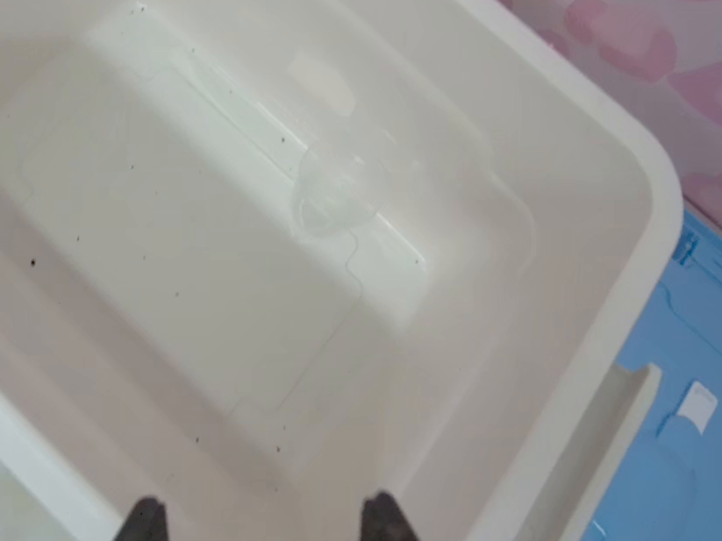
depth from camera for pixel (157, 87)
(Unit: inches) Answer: 14.4
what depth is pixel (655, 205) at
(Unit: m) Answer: 0.247
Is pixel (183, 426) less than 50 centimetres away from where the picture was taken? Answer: Yes
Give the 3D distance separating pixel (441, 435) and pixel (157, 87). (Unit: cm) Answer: 26.2
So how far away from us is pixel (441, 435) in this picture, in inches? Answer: 10.2
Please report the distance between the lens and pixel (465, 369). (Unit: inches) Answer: 11.1
